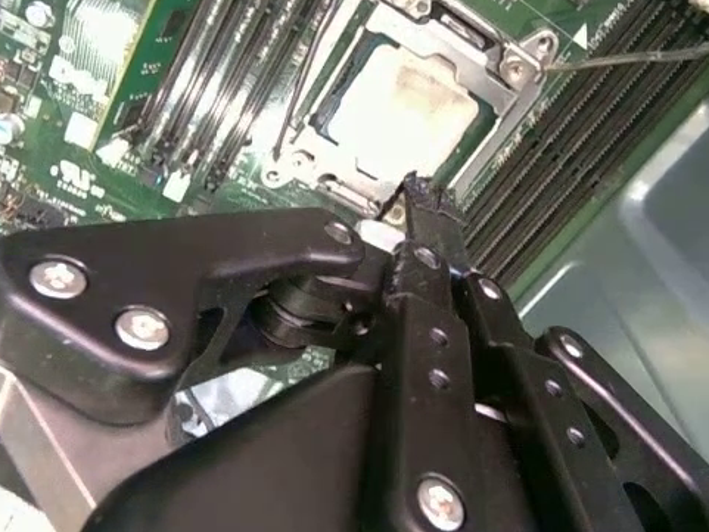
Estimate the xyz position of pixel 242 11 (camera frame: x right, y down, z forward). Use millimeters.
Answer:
(-37, -83, 190)

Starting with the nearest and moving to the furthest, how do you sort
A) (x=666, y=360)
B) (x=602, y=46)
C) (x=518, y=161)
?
(x=666, y=360) < (x=602, y=46) < (x=518, y=161)

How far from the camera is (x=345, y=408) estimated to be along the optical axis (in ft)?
0.258

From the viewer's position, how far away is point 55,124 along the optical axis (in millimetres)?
215

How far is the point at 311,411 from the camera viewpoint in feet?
0.247

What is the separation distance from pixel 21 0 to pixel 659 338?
0.766 feet

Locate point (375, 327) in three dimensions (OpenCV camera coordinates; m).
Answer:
(0.004, 0.011, 0.102)

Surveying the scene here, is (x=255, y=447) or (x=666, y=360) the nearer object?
(x=255, y=447)

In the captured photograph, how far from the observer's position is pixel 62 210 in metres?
0.235

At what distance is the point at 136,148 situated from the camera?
0.212m

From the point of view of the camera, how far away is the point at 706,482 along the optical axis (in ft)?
0.305

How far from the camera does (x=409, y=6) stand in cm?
18.6

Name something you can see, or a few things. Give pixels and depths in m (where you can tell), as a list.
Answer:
- cpu cover (459, 33): 0.190 m
- thin wire lever (650, 56)

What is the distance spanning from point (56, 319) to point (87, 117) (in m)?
0.173

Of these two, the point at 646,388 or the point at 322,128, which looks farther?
the point at 322,128

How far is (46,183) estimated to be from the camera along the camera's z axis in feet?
0.750

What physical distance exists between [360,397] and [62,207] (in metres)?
0.196
